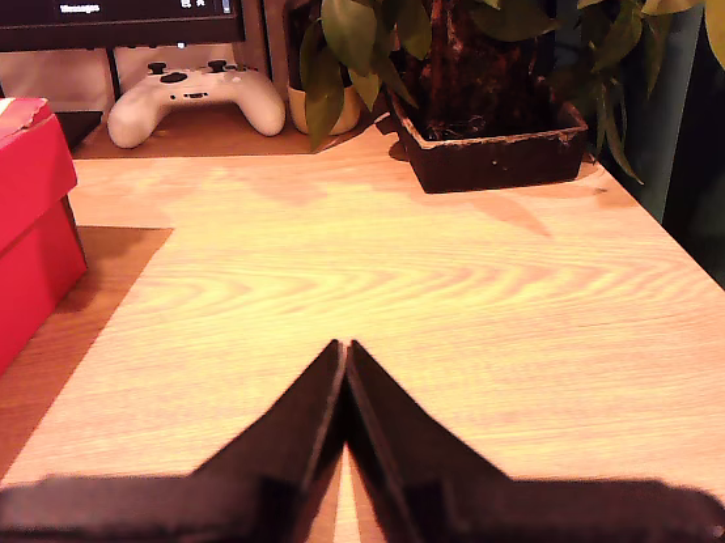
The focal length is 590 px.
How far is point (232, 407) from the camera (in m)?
0.285
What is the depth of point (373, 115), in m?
0.576
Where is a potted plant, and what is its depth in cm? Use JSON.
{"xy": [429, 16], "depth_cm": 43.2}
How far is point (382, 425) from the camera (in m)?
0.091
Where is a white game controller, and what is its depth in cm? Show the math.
Pixel: (162, 92)
Endpoints: (112, 107), (278, 93)
Size in the image = sqrt((278 - 112)^2 + (107 - 93)^2) = 167 px
Actual size ≈ 14.9 cm
Distance from the camera = focal length * actual size / size in the image = 590 * 14.9 / 167 = 52.6 cm
